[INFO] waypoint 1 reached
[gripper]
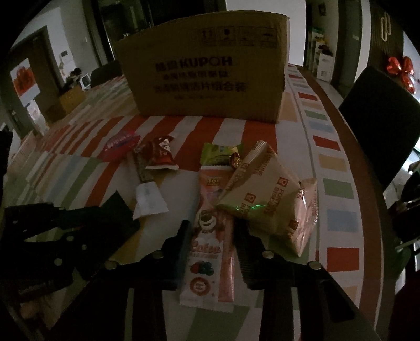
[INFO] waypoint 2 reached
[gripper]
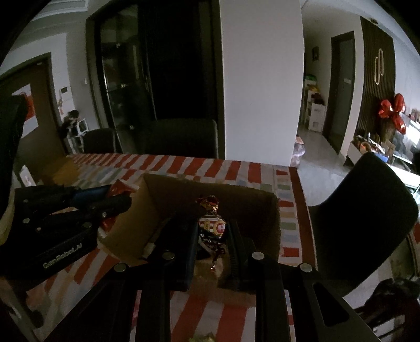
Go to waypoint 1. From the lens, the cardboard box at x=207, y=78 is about 6.8in away.
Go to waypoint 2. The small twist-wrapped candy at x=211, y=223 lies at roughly 4.8in from the camera.
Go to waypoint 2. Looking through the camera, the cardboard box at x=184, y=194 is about 11.0in away.
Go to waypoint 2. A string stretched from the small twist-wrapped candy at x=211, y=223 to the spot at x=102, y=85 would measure 83.6in.
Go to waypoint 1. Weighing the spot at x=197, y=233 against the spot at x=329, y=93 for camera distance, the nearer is the spot at x=197, y=233.
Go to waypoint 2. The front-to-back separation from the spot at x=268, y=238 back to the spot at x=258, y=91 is 33.1in.
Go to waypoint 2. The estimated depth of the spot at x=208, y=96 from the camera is 51.1in.
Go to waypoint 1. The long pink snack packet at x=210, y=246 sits 4.3in from the camera.
